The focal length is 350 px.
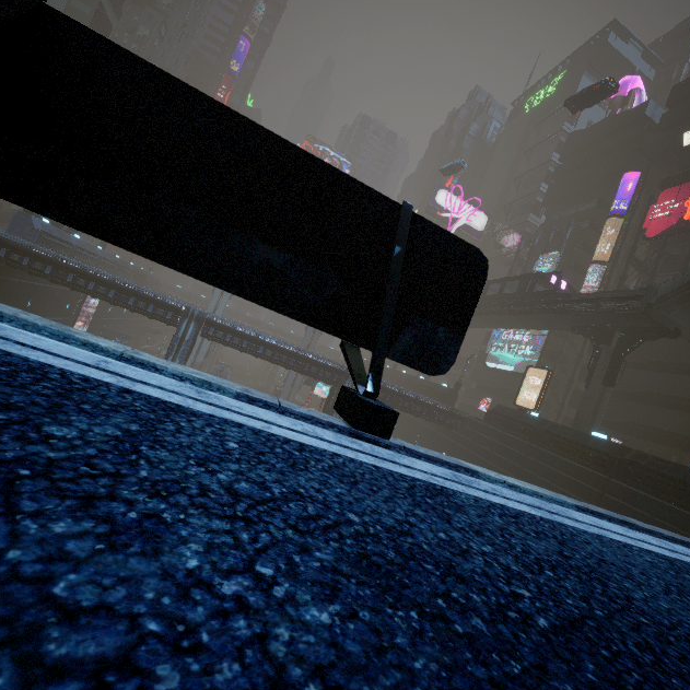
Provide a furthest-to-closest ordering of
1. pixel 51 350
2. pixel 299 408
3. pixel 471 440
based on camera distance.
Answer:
pixel 471 440
pixel 299 408
pixel 51 350

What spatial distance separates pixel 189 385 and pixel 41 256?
2926 cm

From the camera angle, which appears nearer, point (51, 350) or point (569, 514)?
point (51, 350)

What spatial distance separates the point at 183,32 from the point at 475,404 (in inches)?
3408

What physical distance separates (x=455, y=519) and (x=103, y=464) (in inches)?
64.7

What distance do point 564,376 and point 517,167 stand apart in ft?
163

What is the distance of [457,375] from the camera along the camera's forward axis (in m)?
63.5

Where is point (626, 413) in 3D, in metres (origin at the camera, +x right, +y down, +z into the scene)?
(25.25, 6.19, 31.27)

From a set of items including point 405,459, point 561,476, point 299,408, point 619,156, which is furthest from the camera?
point 619,156

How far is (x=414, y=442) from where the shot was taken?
41.0m

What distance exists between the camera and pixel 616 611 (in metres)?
1.50

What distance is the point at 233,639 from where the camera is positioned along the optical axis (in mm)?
673

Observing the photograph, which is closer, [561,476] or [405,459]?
[405,459]

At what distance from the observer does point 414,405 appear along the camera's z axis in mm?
32190

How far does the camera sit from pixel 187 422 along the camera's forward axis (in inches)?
68.3

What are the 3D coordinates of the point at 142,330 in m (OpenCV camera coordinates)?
(-36.90, -2.58, 64.14)

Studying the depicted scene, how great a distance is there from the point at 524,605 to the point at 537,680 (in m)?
0.39

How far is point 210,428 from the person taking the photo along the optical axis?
1786mm

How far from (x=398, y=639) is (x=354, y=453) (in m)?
1.58

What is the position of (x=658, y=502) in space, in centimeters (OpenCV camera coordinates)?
(1640, 822, 1818)

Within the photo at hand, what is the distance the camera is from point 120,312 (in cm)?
5184

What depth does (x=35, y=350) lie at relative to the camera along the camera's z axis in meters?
1.92

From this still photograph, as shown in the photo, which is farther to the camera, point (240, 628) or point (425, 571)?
point (425, 571)
